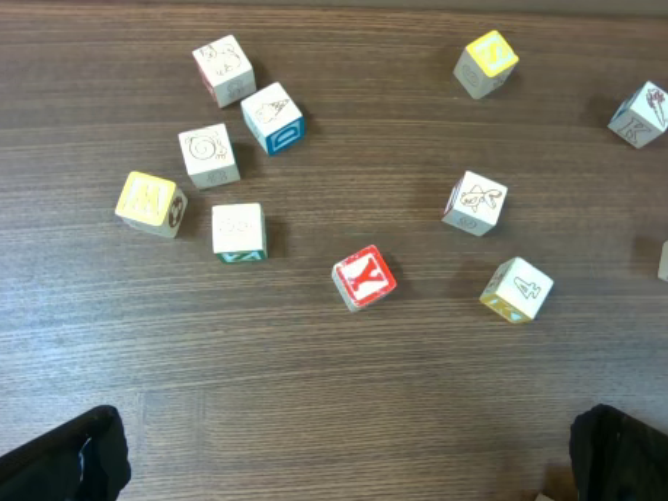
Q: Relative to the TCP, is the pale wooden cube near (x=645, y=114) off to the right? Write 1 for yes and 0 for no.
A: 1
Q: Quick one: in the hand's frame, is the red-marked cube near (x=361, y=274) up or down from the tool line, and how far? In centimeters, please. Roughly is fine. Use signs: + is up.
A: -6
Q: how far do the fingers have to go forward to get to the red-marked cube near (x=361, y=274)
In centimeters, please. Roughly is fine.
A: 19
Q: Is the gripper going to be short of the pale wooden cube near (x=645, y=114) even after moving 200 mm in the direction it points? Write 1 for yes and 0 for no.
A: 1
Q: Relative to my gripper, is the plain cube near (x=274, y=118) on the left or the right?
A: left
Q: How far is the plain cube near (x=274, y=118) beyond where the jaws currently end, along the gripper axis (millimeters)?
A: 248
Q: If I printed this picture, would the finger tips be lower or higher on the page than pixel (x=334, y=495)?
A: higher
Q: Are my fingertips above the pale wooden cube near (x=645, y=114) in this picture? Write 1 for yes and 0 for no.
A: 0
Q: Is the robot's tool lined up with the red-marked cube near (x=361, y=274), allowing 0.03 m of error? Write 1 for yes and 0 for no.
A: 0
